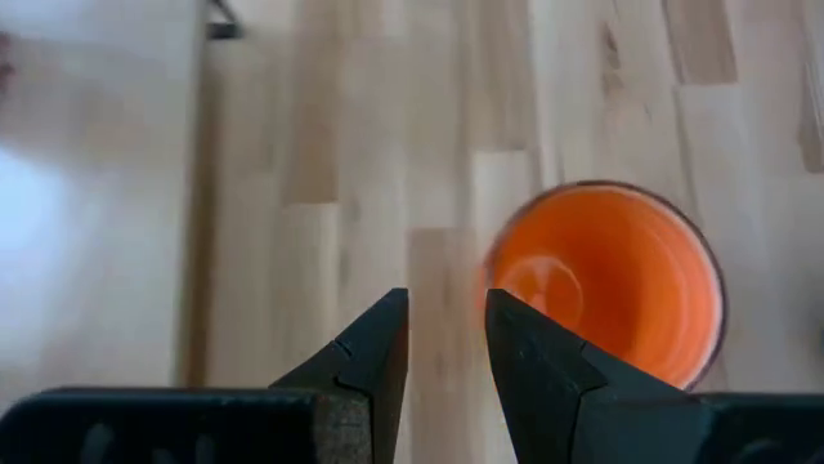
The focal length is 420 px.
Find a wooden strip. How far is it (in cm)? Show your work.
Location: (699, 34)
Edge pixels: (671, 46), (730, 35)
Size in the image = √((730 - 671)² + (46 - 35)²) = 60 px
True size ≈ 4.1 cm
Distance from the camera = focal length × true size / size in the image = 420 × 4.1 / 60 = 28.7 cm
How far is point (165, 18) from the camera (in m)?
0.24
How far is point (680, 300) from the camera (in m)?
0.16
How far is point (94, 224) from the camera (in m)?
0.23
